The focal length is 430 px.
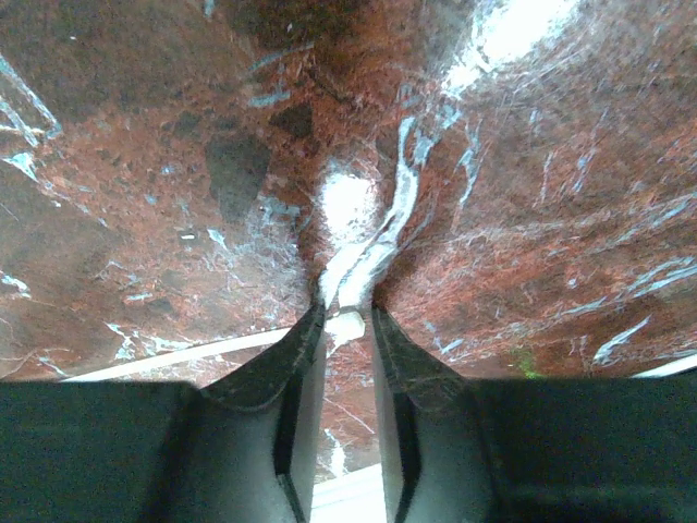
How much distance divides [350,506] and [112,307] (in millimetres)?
308

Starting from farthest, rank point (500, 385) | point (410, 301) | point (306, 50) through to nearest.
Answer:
point (410, 301) → point (306, 50) → point (500, 385)

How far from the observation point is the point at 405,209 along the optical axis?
114 millimetres

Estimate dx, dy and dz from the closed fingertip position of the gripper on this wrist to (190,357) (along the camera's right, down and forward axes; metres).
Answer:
(-0.061, 0.020, 0.027)

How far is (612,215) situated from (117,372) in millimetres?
197

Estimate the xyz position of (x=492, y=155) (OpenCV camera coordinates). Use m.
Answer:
(0.034, -0.026, 0.101)

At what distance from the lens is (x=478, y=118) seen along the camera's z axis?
0.09 m

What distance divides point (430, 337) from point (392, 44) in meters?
0.11

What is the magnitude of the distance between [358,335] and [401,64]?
0.334 feet

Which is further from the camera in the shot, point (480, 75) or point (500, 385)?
point (480, 75)

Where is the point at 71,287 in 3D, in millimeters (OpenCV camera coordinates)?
(-92, 7, 139)

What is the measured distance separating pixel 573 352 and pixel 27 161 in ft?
0.63

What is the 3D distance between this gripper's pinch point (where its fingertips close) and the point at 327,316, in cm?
0.5

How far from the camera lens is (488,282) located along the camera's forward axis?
0.452 ft

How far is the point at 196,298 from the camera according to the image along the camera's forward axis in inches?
5.68

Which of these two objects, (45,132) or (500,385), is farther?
(45,132)

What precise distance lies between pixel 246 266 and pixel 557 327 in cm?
11.4

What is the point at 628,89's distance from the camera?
0.09 m

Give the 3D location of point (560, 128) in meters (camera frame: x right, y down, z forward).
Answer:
(0.047, -0.031, 0.095)

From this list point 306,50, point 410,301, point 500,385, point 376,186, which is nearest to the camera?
point 500,385

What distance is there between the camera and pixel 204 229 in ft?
0.39

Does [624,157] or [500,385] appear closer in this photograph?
[500,385]

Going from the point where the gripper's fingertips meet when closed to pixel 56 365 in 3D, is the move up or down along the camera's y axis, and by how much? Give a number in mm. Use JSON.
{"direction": "down", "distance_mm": 25}

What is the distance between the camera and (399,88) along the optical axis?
8.9 centimetres

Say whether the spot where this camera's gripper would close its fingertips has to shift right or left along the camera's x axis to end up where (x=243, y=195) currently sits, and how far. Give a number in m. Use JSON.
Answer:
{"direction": "left", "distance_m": 0.022}

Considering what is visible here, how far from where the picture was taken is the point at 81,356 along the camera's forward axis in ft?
0.57

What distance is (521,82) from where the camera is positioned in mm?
87
